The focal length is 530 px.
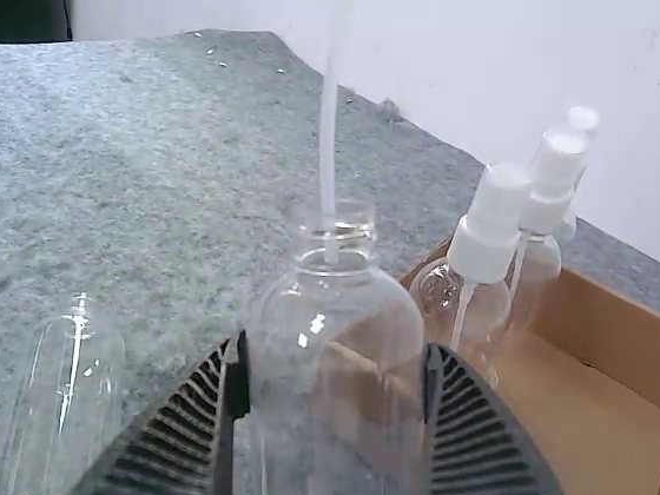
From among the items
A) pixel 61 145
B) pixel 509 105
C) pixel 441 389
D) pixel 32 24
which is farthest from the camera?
pixel 32 24

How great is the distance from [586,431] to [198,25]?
0.74 metres

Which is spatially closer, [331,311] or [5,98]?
[331,311]

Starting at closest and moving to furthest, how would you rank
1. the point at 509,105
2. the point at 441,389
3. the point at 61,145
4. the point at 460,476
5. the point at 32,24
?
the point at 460,476, the point at 441,389, the point at 61,145, the point at 509,105, the point at 32,24

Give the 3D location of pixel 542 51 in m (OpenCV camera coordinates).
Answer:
(0.181, -0.167, 0.450)

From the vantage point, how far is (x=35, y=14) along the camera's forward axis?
3.201ft

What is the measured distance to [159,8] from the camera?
848 millimetres

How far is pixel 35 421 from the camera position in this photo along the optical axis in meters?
0.23

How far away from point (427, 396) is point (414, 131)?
0.47m

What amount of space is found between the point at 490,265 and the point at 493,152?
0.35 meters

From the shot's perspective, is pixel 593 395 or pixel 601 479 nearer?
pixel 601 479

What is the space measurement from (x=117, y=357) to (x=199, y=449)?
7.43 inches

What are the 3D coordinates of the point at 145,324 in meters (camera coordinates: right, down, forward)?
(-0.096, 0.040, 0.282)

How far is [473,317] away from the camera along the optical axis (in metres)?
0.21

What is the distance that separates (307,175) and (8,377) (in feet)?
0.86

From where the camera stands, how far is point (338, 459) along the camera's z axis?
0.12 metres

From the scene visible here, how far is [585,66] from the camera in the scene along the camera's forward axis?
428 mm

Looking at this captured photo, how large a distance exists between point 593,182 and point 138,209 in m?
0.37

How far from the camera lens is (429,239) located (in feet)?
1.31

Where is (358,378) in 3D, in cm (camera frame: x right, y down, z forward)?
(0.6, 2.9, 11.7)

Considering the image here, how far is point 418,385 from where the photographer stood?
0.401 feet

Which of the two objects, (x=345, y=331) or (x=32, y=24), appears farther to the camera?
(x=32, y=24)

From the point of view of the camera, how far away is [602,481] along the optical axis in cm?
25.5
